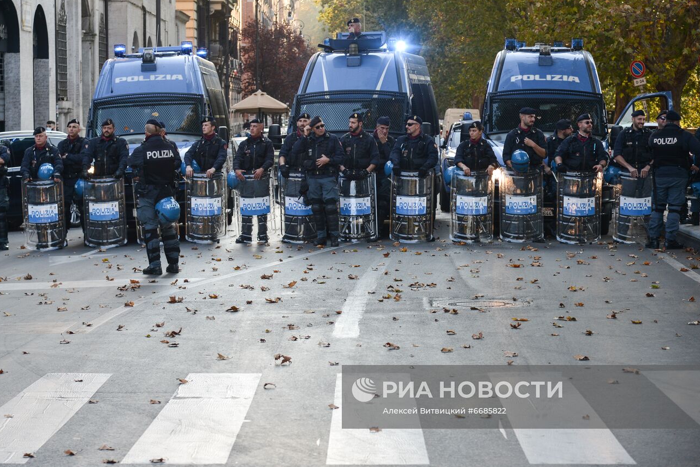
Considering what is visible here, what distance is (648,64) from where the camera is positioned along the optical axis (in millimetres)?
27548

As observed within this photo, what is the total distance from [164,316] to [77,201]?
26.5 ft

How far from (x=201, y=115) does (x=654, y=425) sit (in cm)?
1337

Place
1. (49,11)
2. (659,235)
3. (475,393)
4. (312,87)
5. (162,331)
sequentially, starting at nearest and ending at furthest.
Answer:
(475,393) → (162,331) → (659,235) → (312,87) → (49,11)

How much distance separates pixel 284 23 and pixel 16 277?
68019 mm

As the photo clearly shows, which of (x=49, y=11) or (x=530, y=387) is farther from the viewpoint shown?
(x=49, y=11)

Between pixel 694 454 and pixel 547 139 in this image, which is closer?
pixel 694 454

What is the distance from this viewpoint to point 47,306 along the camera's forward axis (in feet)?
35.6

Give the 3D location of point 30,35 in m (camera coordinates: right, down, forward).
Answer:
(-9.13, -5.67, 31.11)

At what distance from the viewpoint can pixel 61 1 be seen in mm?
33980

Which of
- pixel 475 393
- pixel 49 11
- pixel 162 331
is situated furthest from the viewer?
pixel 49 11

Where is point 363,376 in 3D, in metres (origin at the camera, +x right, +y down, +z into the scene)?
(0.09, 0.97, 7.43)

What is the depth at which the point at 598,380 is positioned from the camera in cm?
730

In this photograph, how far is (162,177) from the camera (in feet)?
43.9

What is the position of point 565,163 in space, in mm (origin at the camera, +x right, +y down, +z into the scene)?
(3194, -1040, 16194)

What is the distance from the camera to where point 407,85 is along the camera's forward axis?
18.5 metres

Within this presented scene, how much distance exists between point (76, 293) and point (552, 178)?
8.08m

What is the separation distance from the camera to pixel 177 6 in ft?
178

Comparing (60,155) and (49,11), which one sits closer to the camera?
(60,155)

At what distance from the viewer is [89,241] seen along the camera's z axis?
1639 centimetres

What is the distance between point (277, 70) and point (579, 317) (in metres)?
63.0

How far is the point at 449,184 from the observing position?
19934 mm

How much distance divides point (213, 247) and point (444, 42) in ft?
133
